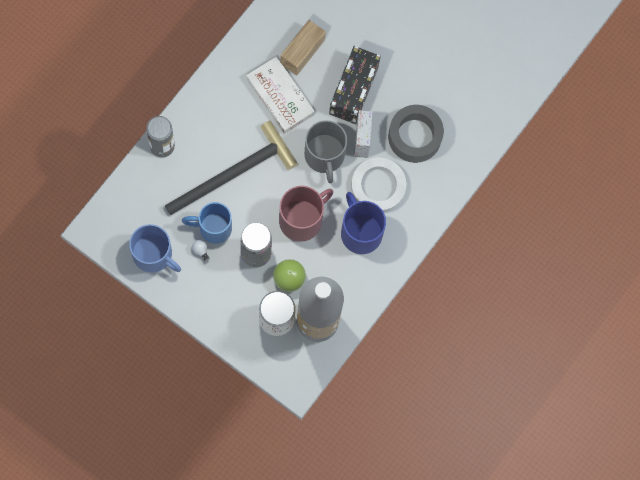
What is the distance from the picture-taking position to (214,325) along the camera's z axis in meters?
3.77

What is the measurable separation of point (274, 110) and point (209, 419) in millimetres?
974

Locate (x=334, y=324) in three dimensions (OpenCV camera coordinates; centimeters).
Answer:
(2.9, 17.0, 364.7)

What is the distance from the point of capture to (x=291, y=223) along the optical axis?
3.83 m

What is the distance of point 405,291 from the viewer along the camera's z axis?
4.59 meters

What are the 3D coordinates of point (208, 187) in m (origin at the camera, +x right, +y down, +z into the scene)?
(-0.235, -0.110, 3.819)

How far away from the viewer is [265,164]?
3.86 meters

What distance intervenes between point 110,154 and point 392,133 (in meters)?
1.06

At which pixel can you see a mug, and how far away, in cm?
(152,249), 380.5 cm

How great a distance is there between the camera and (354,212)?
3.81 meters

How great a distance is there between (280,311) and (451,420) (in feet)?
3.21

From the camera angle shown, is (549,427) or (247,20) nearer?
(247,20)

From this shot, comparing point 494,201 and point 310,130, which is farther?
point 494,201

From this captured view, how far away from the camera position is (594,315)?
4589 mm

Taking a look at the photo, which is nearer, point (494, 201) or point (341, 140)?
point (341, 140)

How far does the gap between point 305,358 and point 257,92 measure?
581 millimetres

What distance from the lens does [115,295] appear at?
14.955ft

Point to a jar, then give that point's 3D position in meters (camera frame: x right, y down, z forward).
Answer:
(256, 244), at (-0.128, 0.009, 3.670)

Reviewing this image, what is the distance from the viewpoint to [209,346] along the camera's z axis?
376.5 centimetres
